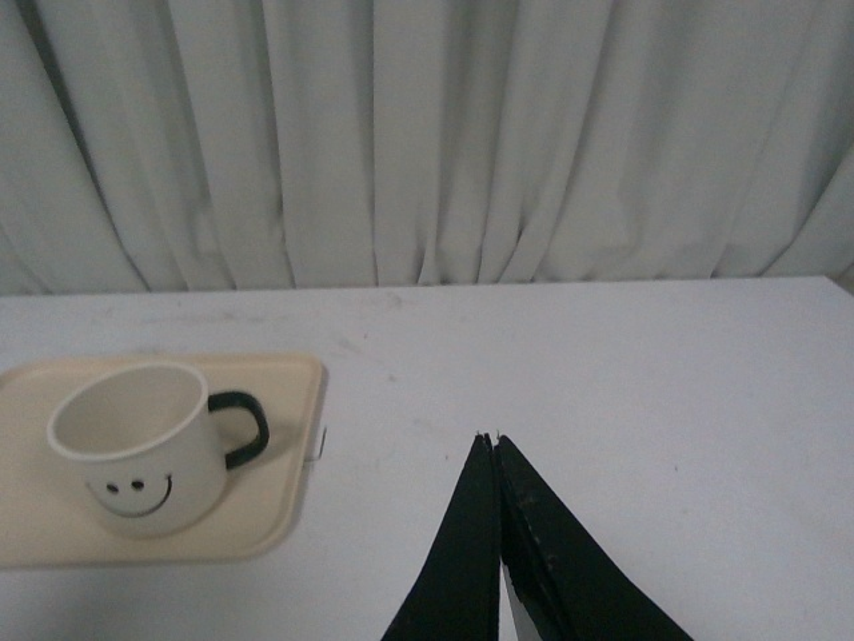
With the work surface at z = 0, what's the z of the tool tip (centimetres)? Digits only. 25
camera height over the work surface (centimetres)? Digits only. 33
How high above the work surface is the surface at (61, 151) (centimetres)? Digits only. 18
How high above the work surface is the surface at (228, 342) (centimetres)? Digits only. 0
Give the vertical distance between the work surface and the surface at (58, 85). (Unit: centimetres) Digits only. 24
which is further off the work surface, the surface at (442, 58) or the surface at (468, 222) surface at (442, 58)
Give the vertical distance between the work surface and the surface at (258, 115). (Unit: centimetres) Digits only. 21
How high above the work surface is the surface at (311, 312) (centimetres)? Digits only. 0
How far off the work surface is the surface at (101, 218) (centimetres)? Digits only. 11
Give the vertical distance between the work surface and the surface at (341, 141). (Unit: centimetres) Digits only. 19
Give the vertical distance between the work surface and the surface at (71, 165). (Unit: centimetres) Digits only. 17
